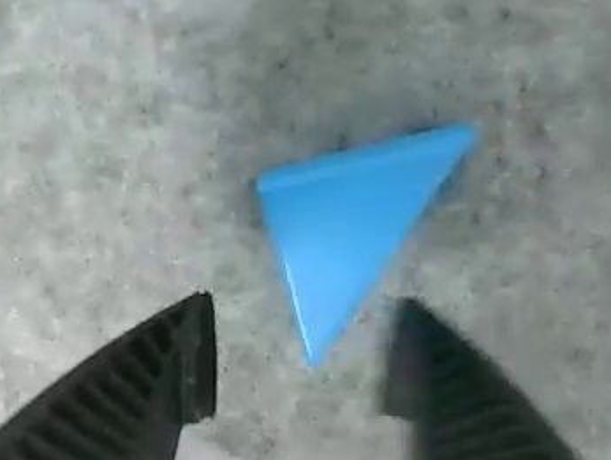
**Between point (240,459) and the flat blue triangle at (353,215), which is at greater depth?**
Point (240,459) lies farther out.

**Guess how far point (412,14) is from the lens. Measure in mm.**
It's about 120mm away.

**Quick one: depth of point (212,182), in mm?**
Approximately 131mm.

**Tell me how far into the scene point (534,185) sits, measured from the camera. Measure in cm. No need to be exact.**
Maybe 13cm.

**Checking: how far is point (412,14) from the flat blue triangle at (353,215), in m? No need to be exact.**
About 0.03m, straight-line.

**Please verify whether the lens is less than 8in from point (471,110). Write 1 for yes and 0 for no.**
1

